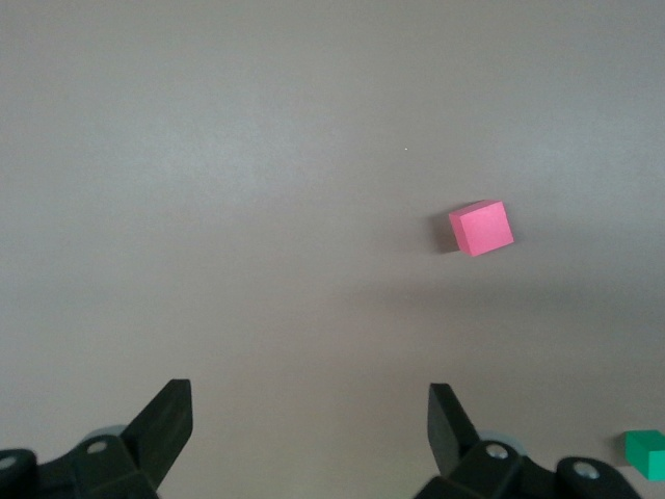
distance the surface at (89, 225) and the surface at (478, 253)
Measure in cm. No need to be exact.
Answer:
58 cm
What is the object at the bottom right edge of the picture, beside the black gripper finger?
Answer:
A green cube
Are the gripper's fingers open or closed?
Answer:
Open
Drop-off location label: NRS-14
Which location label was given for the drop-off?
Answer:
The drop-off location label is NRS-14.
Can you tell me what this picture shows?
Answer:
A robot gripper's two black fingers reach in over a plain greyish surface with a pink cube and a green cube on it.
Estimate the distance that separates the red cube at (480, 228) and the surface at (398, 415). Measure in cm. No need to be exact.
Answer:
33 cm
How far would I have to move to get from the green cube at (646, 453) to the surface at (434, 206) in a straight line? Measure in cm. No need to be exact.
Answer:
49 cm
